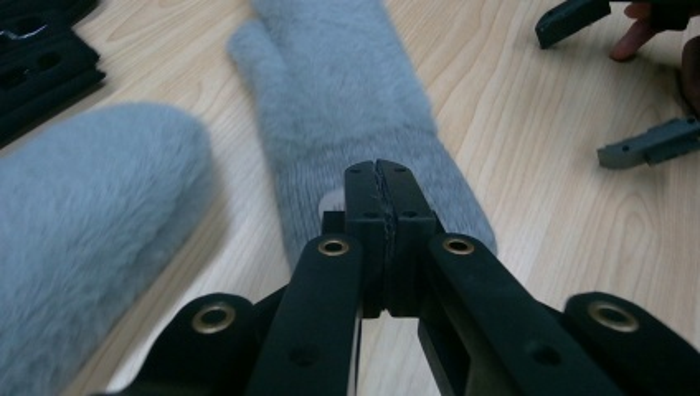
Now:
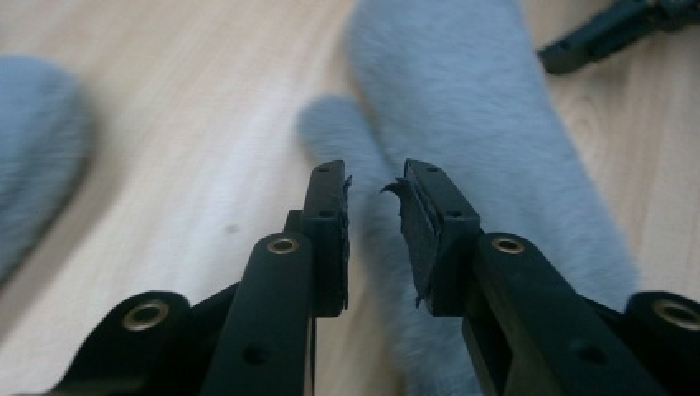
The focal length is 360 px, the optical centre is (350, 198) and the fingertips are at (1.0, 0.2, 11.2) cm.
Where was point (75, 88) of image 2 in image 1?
[211, 137]
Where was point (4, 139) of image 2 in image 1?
[162, 181]
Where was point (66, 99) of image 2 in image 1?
[207, 148]
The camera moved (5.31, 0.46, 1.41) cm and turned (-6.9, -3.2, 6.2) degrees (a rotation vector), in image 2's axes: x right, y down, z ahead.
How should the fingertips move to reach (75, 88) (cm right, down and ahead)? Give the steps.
Match in image 1: (211, 137)
Lens distortion: small
Without the rotation = (211, 137) rotated by (6.9, 3.2, -6.2) degrees = (222, 108)
Disparity in x = 222 - 75 = 147 px
Pixels from centre = 222 - 350 = -128 px
Depth = (focal length * move right - pixels from centre * move ahead) / disparity = (360 * 5.31 - (-128) * 1.41) / 147 = (1911.6 - (-180.48)) / 147 = 2092.08 / 147 = 14.2 cm
Right of the camera: about -11.0 cm
Down from the camera: about -4.4 cm
Offset = (right, down, depth) - fingertips = (-11.0, -4.4, 14.2) - (1.0, 0.2, 11.2) = (-12.0, -4.6, 3.0) cm
Between the fingers? no
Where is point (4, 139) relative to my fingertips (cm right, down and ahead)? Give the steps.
Match in image 1: (162, 181)
Lens distortion: small
Without the rotation = (162, 181) rotated by (6.9, 3.2, -6.2) degrees = (182, 157)
Disparity in x = 182 - 4 = 178 px
Pixels from centre = 182 - 350 = -168 px
Depth = (focal length * move right - pixels from centre * move ahead) / disparity = (360 * 5.31 - (-168) * 1.41) / 178 = (1911.6 - (-236.88)) / 178 = 2148.48 / 178 = 12.1 cm
Right of the camera: about -11.8 cm
Down from the camera: about -2.0 cm
Offset = (right, down, depth) - fingertips = (-11.8, -2.0, 12.1) - (1.0, 0.2, 11.2) = (-12.8, -2.2, 0.9) cm
Between the fingers? no
